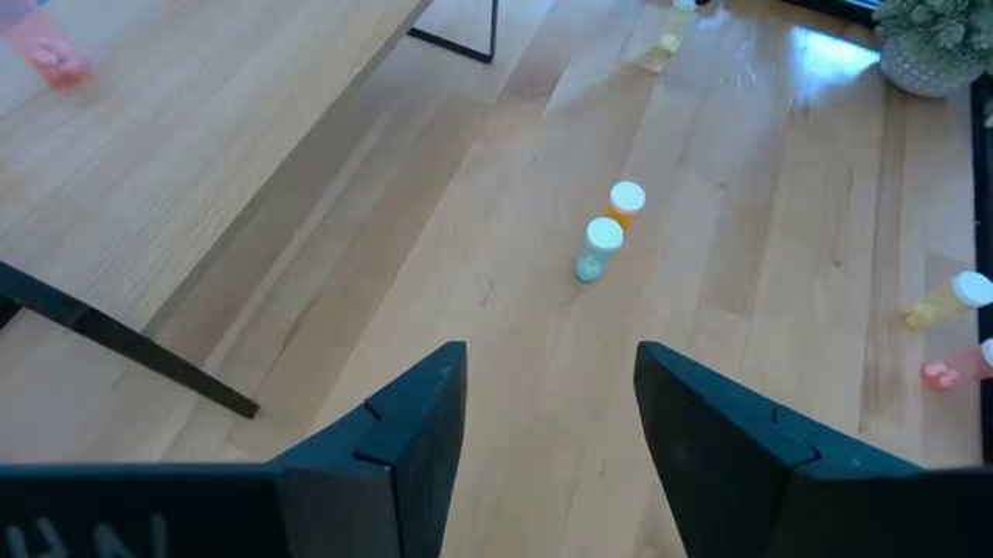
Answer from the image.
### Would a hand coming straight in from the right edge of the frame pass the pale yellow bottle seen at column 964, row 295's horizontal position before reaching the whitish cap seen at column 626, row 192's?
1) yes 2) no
1

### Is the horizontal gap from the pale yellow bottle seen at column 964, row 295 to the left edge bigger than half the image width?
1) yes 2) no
1

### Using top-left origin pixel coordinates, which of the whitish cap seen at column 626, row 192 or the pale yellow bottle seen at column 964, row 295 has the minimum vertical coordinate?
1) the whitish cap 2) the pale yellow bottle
1

